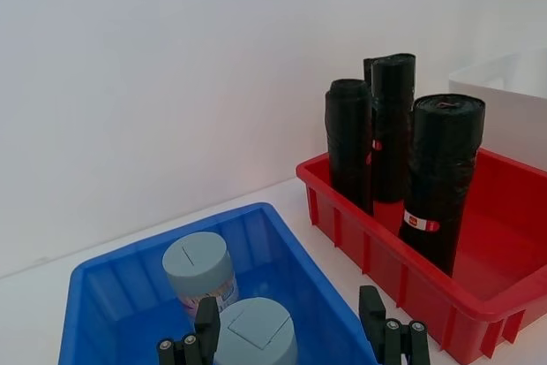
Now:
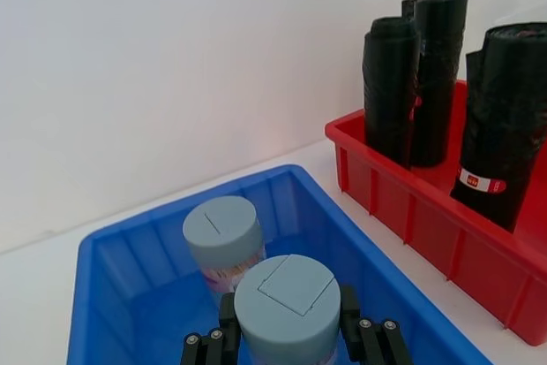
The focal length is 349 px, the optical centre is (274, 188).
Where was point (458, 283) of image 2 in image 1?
[406, 310]
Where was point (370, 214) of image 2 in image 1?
[336, 246]
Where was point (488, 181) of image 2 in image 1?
[424, 222]
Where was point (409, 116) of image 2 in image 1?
[366, 161]
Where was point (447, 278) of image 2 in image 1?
[397, 305]
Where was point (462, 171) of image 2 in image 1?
[405, 212]
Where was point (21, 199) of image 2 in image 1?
[19, 229]
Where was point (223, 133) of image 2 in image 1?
[207, 169]
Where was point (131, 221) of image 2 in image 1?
[118, 252]
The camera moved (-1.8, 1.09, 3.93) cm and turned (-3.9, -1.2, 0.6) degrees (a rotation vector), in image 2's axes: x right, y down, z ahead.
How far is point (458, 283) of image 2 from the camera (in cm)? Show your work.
In image 1: (406, 310)
Lens distortion: small
Without the rotation = (406, 310) rotated by (3.9, 1.2, -0.6) degrees = (413, 283)
Disparity in x = 413 − 458 = -45 px
Pixels from centre = 413 − 274 = 139 px
Depth = (focal length × move right − pixels from centre × move ahead) ÷ disparity = (349 × (-1.8) − 139 × 3.93) ÷ (-45) = (-628.2 − 546.27) ÷ (-45) = -1174.47 ÷ (-45) = 26.1 cm
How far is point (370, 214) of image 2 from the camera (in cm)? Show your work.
In image 1: (336, 246)
Lens distortion: small
Without the rotation = (336, 246) rotated by (3.9, 1.2, -0.6) degrees = (343, 221)
Disparity in x = 343 − 370 = -27 px
Pixels from centre = 343 − 274 = 69 px
Depth = (focal length × move right − pixels from centre × move ahead) ÷ disparity = (349 × (-1.8) − 69 × 3.93) ÷ (-27) = (-628.2 − 271.17) ÷ (-27) = -899.37 ÷ (-27) = 33.3 cm
